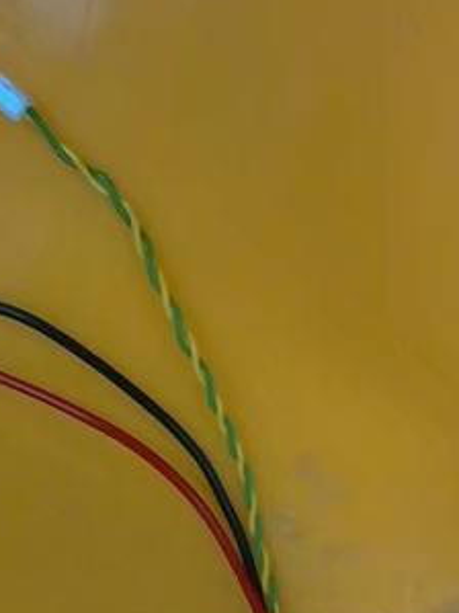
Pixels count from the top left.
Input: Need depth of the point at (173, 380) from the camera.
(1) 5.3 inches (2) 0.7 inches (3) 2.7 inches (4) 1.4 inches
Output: (1) 5.3 inches
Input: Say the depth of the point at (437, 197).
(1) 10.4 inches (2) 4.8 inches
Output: (2) 4.8 inches
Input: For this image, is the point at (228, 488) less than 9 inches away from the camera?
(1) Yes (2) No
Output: (1) Yes
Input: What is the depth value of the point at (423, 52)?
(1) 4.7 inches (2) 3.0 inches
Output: (1) 4.7 inches
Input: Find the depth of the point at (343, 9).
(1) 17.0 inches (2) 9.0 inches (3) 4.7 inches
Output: (3) 4.7 inches
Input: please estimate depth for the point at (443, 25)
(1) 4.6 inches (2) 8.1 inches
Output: (1) 4.6 inches
